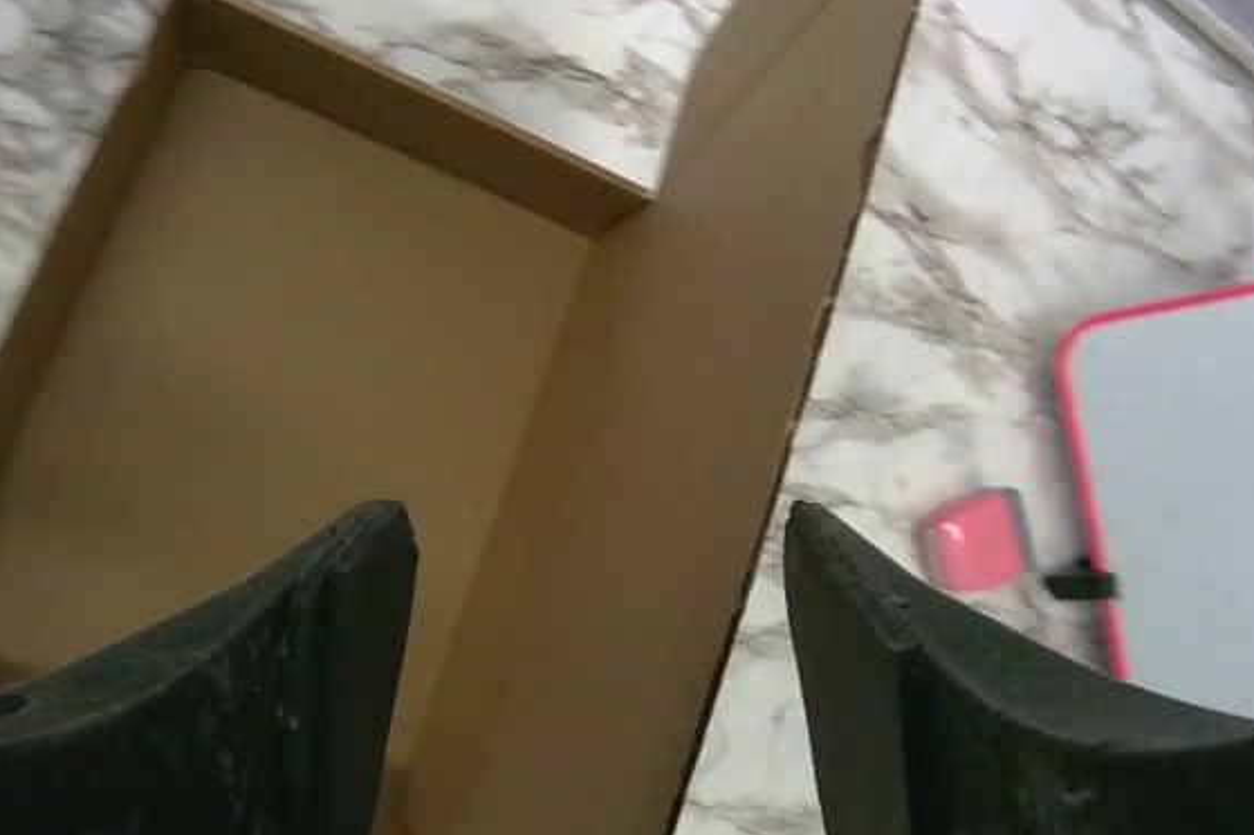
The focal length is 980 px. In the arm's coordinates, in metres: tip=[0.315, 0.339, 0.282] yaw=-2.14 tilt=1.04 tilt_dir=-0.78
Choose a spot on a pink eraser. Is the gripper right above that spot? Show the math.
Pink eraser: pixel (976, 551)
Going straight down, the gripper lands at: (404, 524)
Offset right in the picture ≈ 0.271 m
Offset up in the picture ≈ -0.013 m
Picture right, in the arm's axes = (cos(yaw), sin(yaw)) = (cos(-2.14), sin(-2.14)) = (-0.539, -0.842)
Picture up, in the arm's axes = (-sin(yaw), cos(yaw)) = (0.842, -0.539)
Move = offset right · picture right + offset up · picture up = 0.271 · (-0.539, -0.842) + (-0.013) · (0.842, -0.539) = (-0.157, -0.221) m
New position = tip + move = (0.315, 0.339) + (-0.157, -0.221) = (0.158, 0.118) m
Length of the move = √((-0.157)² + (-0.221)²) = 0.271 m
Lined up (within 0.02 m)? 0.271 ≥ 0.02, so no
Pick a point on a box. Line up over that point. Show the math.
Box: pixel (362, 304)
Going straight down, the gripper lands at: (404, 524)
Offset right in the picture ≈ -0.019 m
Offset up in the picture ≈ 0.089 m
Picture right, in the arm's axes = (cos(yaw), sin(yaw)) = (cos(-2.14), sin(-2.14)) = (-0.539, -0.842)
Picture up, in the arm's axes = (-sin(yaw), cos(yaw)) = (0.842, -0.539)
Move = offset right · picture right + offset up · picture up = -0.019 · (-0.539, -0.842) + 0.089 · (0.842, -0.539) = (0.085, -0.032) m
New position = tip + move = (0.315, 0.339) + (0.085, -0.032) = (0.400, 0.307) m
Length of the move = √(0.085² + (-0.032)²) = 0.091 m
Already lined up (within 0.02 m)? 0.091 ≥ 0.02, so no
